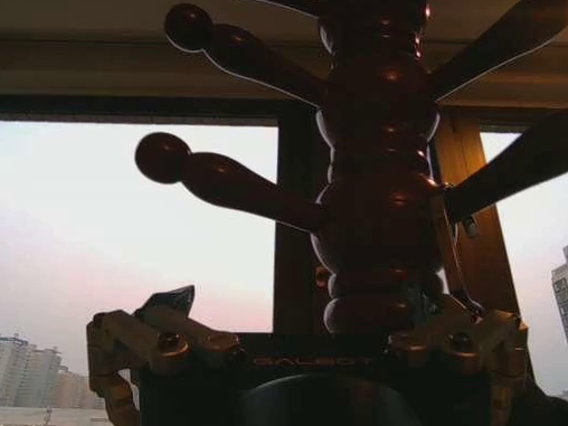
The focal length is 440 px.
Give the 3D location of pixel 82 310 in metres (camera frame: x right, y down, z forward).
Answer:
(-0.598, 0.287, 1.296)

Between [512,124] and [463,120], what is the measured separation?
187 millimetres

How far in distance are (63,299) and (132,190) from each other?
0.394 m

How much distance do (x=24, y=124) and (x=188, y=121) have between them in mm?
609

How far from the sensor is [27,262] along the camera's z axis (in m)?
1.361

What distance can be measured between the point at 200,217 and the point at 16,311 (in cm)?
61.0

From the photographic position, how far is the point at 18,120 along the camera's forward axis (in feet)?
5.132

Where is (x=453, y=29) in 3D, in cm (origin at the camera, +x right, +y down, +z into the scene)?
(50.3, -54.6, 128.6)

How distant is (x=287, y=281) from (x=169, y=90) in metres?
0.786

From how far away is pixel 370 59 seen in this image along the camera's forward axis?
0.904 feet

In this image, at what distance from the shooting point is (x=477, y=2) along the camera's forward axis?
116.9cm

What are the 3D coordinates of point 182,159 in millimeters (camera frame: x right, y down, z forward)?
(-55, -29, 237)

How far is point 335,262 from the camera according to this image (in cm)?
25.6

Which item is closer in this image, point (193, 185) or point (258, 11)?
point (193, 185)

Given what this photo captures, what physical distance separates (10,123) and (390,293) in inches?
68.44

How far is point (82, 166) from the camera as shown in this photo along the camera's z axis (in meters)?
1.493

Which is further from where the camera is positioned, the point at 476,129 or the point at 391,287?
the point at 476,129

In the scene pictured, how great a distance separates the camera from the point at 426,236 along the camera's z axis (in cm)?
24.1

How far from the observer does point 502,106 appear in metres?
1.485

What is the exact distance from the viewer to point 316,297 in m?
1.230
